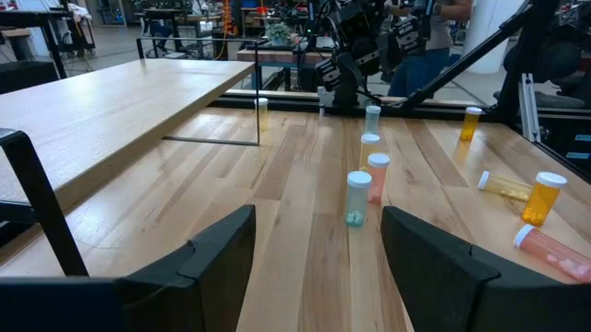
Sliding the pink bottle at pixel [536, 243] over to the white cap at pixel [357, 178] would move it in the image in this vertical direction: up.
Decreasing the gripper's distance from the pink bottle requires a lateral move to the right.
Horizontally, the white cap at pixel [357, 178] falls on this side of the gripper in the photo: right
